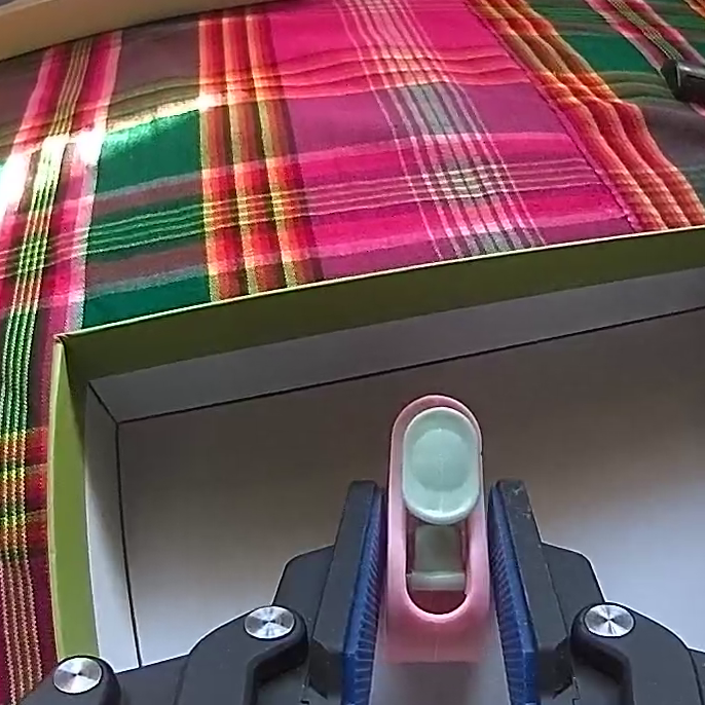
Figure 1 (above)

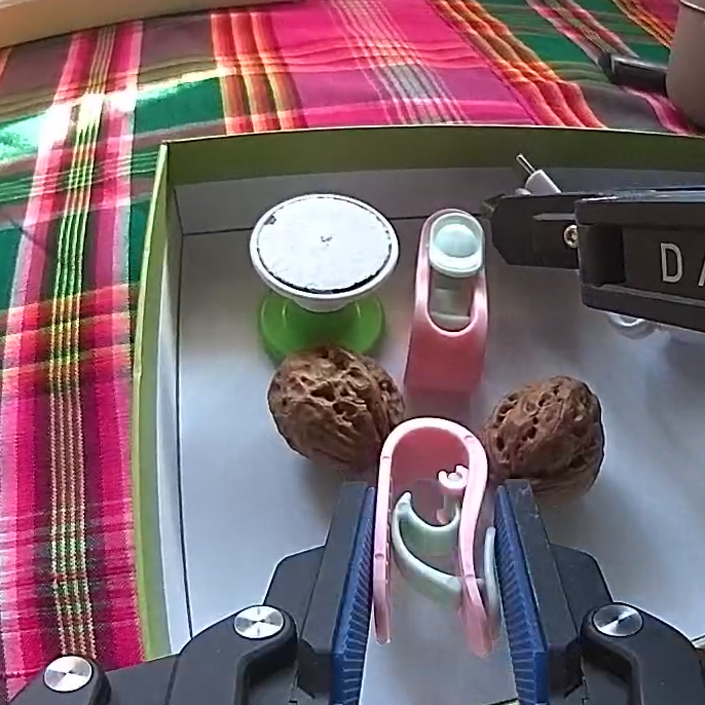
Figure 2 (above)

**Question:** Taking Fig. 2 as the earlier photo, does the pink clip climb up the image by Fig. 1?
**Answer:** no

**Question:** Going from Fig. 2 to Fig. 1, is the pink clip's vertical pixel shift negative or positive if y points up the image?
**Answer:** negative

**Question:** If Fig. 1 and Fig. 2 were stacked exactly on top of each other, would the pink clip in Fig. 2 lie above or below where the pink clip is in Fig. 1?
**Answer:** above

